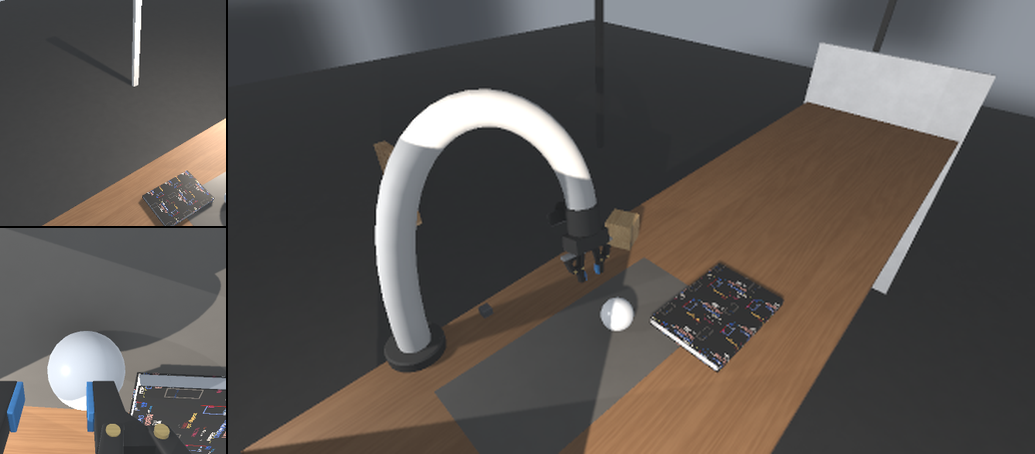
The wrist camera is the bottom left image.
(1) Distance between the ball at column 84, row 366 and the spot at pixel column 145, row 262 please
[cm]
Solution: 8 centimeters
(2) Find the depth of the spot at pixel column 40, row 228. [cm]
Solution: 14 centimeters
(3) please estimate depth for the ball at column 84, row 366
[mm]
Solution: 154 millimeters
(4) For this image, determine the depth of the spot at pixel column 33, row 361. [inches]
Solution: 9 inches
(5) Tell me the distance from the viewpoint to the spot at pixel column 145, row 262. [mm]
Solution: 154 millimeters
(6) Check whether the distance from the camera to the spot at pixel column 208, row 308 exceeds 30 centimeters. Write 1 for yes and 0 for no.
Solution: 0
